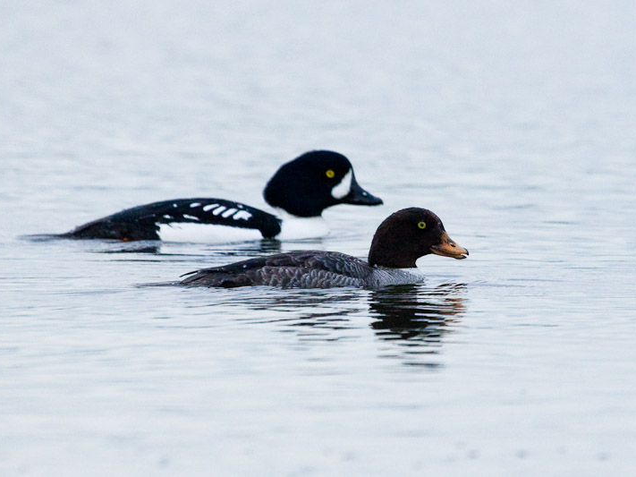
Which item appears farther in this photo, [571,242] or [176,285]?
[571,242]

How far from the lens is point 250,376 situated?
26.5ft

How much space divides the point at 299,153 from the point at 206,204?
7.60 meters

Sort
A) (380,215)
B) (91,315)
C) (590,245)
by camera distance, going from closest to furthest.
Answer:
1. (91,315)
2. (590,245)
3. (380,215)

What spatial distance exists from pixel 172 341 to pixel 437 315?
2.25 meters

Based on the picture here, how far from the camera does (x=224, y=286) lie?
11363 millimetres

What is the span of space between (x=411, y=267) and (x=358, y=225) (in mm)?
5139

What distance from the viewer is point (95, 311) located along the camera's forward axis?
1026 cm

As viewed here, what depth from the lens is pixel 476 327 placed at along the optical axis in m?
9.78

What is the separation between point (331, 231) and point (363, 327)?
7.23 meters

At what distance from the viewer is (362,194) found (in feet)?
54.5

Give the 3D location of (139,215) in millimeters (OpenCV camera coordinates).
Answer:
(-1989, -260, 15321)

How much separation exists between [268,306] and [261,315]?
1.42 feet

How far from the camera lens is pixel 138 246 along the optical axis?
48.8 ft

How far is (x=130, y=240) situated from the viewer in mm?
15157

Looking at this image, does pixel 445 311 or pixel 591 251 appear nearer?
pixel 445 311

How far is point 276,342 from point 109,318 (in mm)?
1536

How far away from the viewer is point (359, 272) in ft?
38.6

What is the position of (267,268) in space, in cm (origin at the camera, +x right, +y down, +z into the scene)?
(-42, 25, 1148)

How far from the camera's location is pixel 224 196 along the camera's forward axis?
1897 cm

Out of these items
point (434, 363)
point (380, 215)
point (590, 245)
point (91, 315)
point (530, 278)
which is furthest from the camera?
point (380, 215)

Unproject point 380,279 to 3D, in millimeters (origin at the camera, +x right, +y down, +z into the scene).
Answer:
(545, 358, 11927)

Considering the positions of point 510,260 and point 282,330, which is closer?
point 282,330
